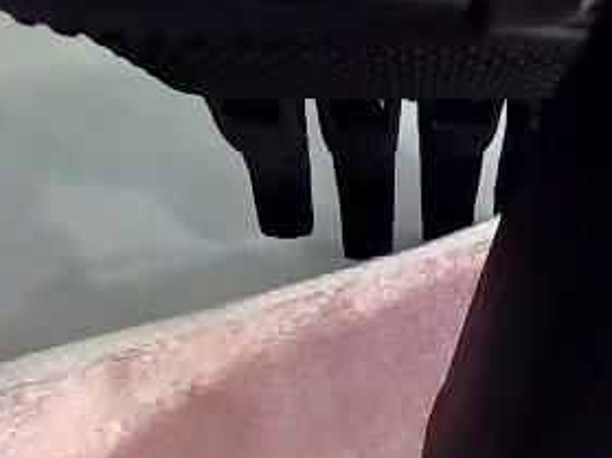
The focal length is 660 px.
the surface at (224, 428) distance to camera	19 cm
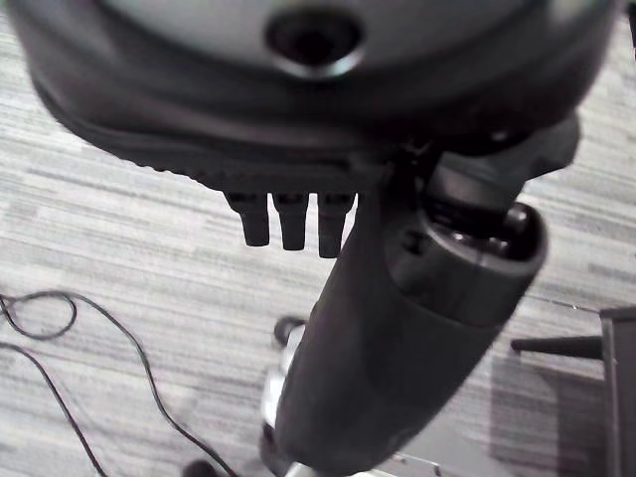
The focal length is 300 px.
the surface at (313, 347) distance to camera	11 cm
